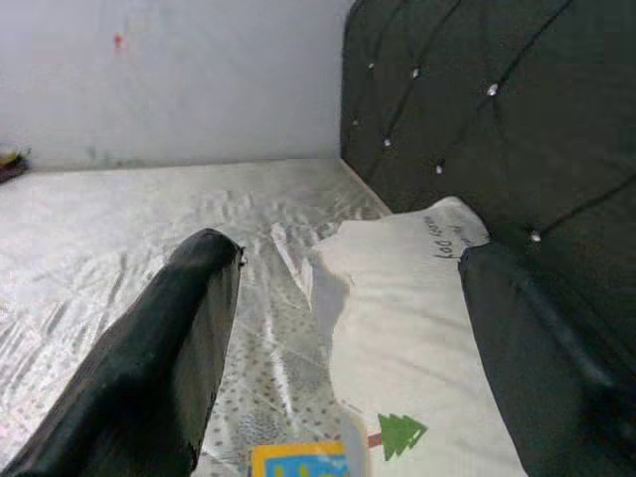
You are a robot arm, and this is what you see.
From the camera's point of view, is the spot at 342,286 more than 200mm away? yes
Give the 3D distance separating the spot at 193,202 and the spot at 440,322. A rough figure will do. ~836mm
How far back from the spot at 399,304 is the spot at 557,274 along the optical axis? A rough figure will do. ~79mm
Tell me the distance from the viewpoint to the spot at 193,202. A rough figure will do. ~1099mm
please estimate depth for the spot at 197,312
A rough figure will do. ~69mm
Estimate how far from the lens the spot at 440,322 is. A rough figure will do. ~437mm
